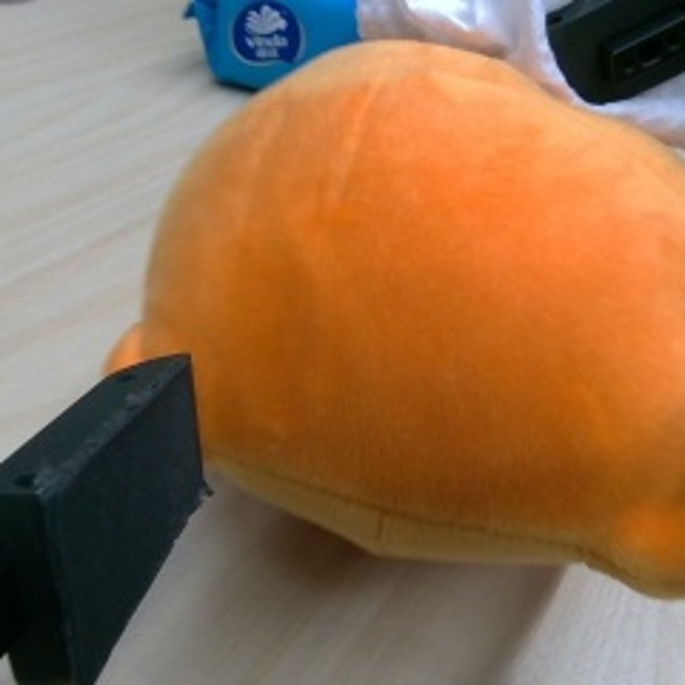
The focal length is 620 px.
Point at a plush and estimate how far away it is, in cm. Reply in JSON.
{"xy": [449, 292], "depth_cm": 9.3}
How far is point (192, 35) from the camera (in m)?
0.35
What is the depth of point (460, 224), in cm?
8.2
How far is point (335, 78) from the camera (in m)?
0.09
